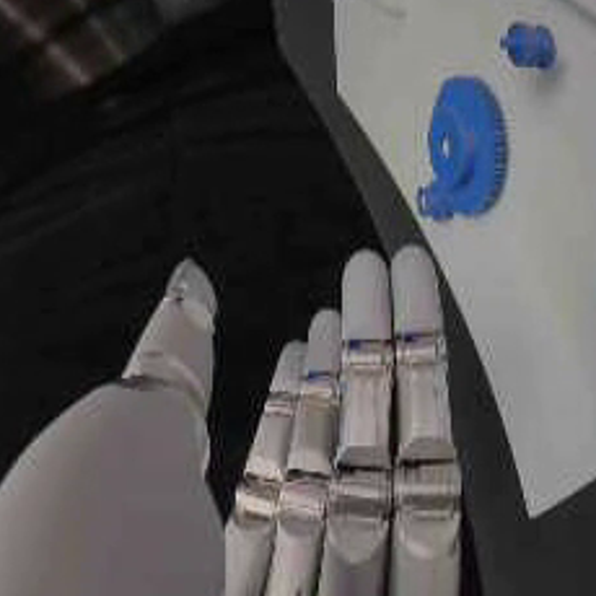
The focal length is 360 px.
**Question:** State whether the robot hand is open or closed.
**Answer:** The hand is open, with its fingers extended.

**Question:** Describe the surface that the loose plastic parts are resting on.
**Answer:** They are on a flat, whitish surface.

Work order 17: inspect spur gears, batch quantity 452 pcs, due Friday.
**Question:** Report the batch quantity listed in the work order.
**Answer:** 452 pcs

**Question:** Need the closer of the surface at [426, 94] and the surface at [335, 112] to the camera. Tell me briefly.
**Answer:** Should be the surface at [426, 94].

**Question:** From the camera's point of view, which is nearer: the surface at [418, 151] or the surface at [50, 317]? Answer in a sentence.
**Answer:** It looks like the surface at [418, 151] is nearer.

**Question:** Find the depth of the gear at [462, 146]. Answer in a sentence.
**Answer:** The gear at [462, 146] sits about 178 millimeters away.

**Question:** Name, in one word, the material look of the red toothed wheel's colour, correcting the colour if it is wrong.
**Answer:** Blue

